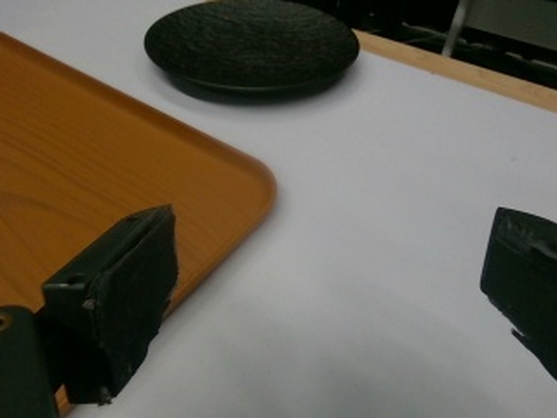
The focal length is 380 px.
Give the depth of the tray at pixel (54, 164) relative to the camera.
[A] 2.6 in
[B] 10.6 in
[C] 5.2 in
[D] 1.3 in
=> B
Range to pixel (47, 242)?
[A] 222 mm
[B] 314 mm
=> A
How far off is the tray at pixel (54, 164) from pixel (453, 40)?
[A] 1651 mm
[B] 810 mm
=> A
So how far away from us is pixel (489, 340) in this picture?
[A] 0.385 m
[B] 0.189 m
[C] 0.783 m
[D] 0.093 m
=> B
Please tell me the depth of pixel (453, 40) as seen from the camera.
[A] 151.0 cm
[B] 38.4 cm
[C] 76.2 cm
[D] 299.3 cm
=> A
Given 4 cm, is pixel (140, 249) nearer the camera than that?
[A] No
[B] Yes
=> A
